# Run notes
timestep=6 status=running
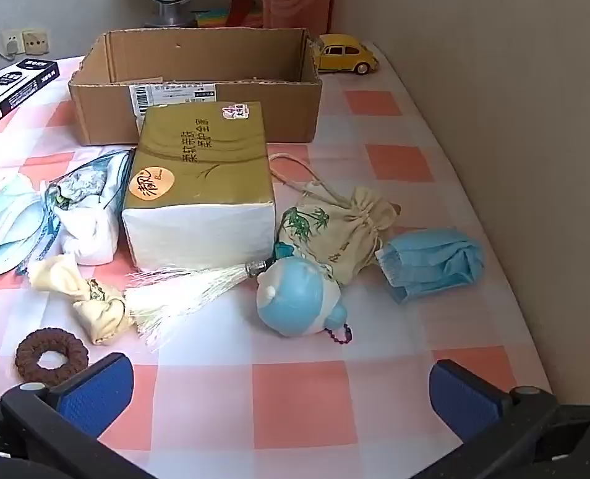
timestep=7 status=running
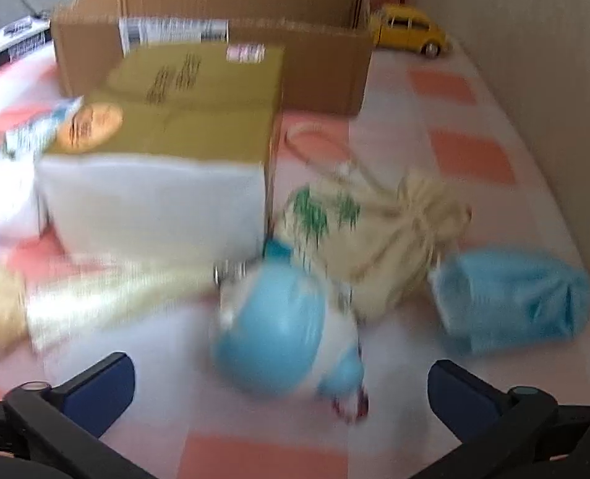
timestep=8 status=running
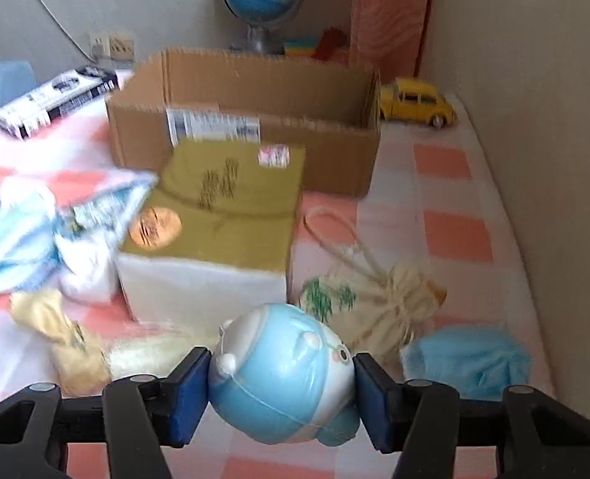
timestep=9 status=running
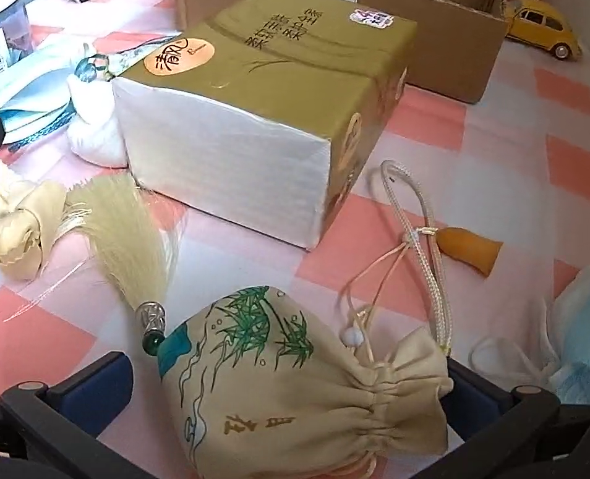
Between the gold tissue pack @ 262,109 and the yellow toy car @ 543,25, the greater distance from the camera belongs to the yellow toy car.
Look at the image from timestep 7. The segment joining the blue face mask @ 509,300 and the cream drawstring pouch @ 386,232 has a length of 6.1 cm.
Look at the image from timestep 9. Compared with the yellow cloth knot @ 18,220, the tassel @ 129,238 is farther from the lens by 2.5 cm.
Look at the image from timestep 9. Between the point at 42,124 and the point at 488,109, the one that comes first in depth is the point at 42,124.
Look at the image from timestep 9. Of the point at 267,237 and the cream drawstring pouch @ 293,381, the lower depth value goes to the cream drawstring pouch @ 293,381.
